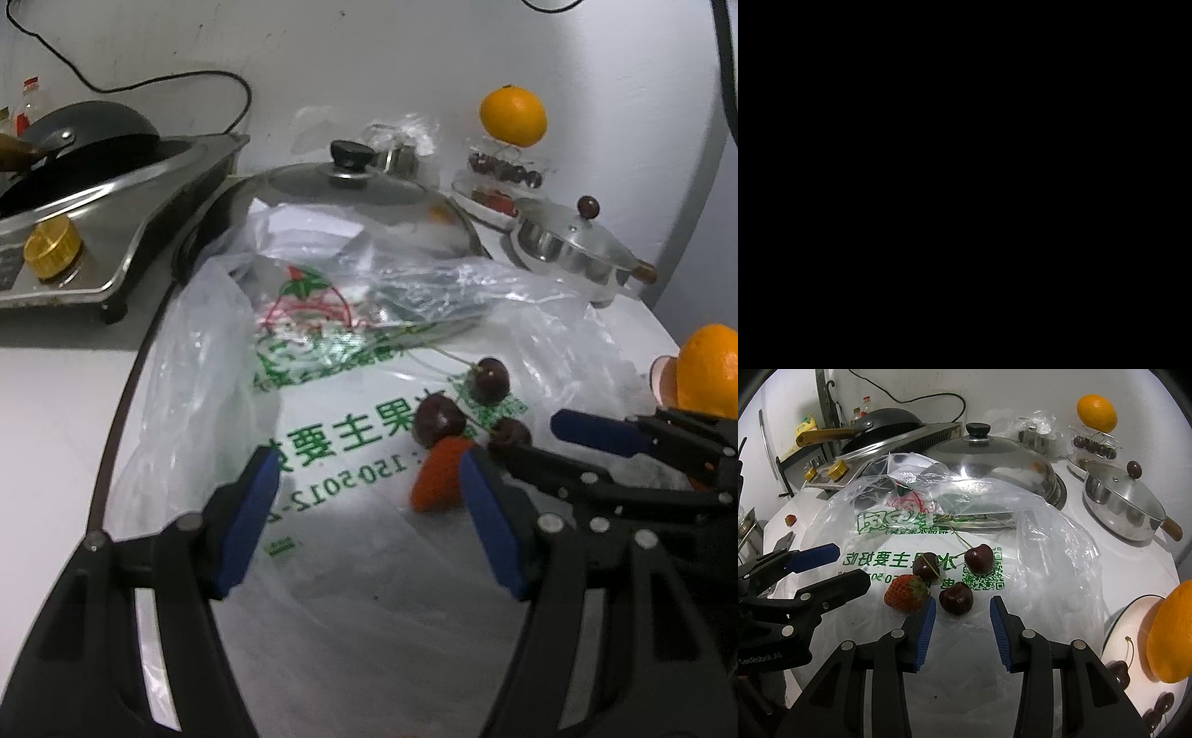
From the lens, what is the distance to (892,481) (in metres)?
0.195

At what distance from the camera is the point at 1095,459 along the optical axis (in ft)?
0.818

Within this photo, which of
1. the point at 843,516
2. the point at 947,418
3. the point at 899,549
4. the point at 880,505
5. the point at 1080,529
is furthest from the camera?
the point at 947,418

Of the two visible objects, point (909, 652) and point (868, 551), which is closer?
point (909, 652)

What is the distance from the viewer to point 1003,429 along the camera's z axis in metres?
0.429

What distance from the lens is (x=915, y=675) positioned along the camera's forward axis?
0.354 feet

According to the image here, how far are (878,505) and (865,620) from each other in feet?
0.504

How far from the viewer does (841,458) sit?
0.287 meters

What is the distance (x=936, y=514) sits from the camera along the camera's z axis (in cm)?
19.9

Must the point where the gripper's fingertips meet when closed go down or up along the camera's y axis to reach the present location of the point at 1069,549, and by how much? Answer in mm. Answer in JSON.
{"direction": "up", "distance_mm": 40}

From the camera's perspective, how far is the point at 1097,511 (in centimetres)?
19.5

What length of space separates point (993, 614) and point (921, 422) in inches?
23.12

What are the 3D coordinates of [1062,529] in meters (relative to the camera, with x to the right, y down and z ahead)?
(0.076, -0.019, 0.115)

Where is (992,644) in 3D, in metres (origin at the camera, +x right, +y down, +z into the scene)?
(0.024, 0.070, 0.122)

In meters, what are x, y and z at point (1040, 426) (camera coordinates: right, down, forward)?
(0.173, -0.285, 0.280)

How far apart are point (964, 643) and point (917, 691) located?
5.5 cm

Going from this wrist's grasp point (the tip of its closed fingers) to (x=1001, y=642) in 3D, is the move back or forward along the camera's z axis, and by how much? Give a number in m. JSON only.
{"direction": "back", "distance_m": 0.048}

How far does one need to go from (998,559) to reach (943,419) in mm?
582

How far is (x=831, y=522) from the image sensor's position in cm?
13.7

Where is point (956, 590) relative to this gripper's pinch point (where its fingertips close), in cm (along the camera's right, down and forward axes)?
(-0.5, -0.9, 0.5)

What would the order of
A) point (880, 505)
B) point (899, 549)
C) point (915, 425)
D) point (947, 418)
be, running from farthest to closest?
1. point (947, 418)
2. point (915, 425)
3. point (880, 505)
4. point (899, 549)

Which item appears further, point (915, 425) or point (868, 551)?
point (915, 425)

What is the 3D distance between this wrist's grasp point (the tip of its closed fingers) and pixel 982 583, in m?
0.037

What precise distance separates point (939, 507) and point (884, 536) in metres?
0.086

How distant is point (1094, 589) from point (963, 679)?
11.2 cm

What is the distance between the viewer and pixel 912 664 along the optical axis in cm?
5.9

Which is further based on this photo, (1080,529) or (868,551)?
(868,551)
